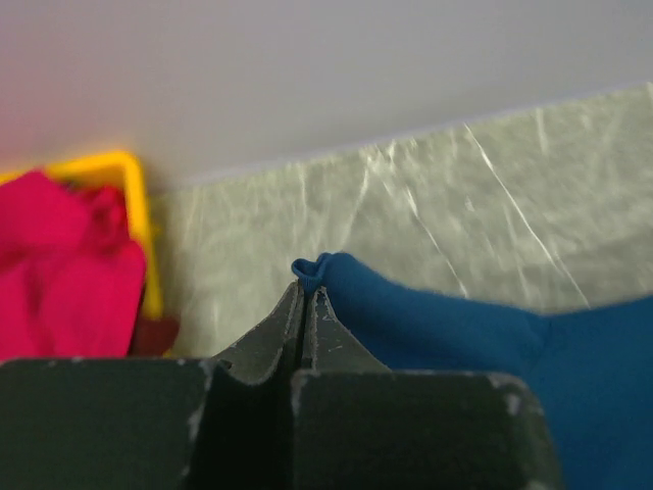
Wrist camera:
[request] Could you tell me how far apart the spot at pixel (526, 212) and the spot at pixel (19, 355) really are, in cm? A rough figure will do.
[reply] 44cm
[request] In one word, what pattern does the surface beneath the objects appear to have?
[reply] Marbled
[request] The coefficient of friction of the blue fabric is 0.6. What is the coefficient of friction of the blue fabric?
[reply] It is 0.6.
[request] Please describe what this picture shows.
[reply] A dark two-fingered gripper holds the edge of a blue cloth above a grey-green marbled surface, with a yellow container holding pink and red fabric on the left.
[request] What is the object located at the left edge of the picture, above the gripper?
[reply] It is a yellow container with pink and red fabric in it.
